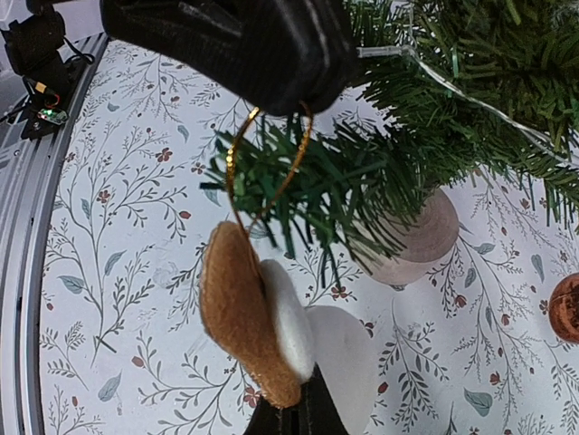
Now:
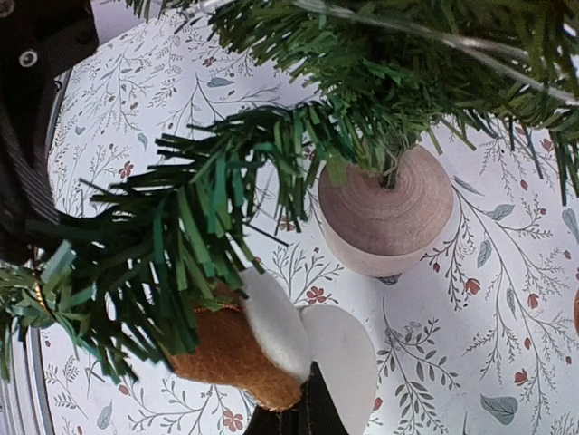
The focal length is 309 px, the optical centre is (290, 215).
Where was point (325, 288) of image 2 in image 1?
[347, 286]
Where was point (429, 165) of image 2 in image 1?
[442, 200]
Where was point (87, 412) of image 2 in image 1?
[87, 382]
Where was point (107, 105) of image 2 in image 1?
[145, 91]
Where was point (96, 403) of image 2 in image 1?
[101, 373]
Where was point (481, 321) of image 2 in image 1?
[466, 329]
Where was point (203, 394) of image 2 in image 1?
[226, 370]
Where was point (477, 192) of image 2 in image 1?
[467, 230]
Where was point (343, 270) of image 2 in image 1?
[362, 274]
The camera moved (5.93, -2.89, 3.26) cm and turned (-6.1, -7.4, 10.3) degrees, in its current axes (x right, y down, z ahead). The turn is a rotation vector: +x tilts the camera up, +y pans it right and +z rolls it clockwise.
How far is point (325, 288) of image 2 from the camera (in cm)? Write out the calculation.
In image 1: (347, 286)
Lens distortion: small
Without the rotation = (347, 286) rotated by (6.1, 7.4, -10.3) degrees = (397, 239)
Shift in x = 397 - 325 = 72 px
Pixels from centre = 397 - 290 = 107 px
Depth = (focal length * move right - pixels from centre * move ahead) / shift = (309 * 5.93 - 107 * 3.26) / 72 = (1832.37 - 348.82) / 72 = 1483.55 / 72 = 20.6 cm
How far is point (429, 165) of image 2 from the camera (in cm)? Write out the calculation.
In image 1: (442, 200)
Lens distortion: too large to triangulate
Depth by eye ≈ 17.5 cm
